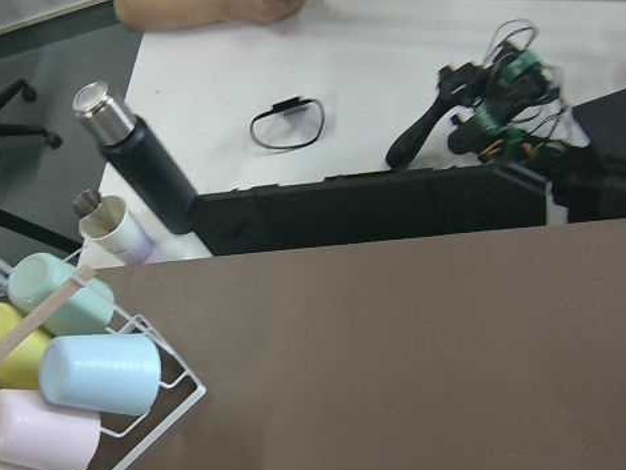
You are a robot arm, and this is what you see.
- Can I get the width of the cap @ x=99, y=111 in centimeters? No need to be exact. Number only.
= 5
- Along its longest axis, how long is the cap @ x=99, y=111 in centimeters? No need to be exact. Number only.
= 7
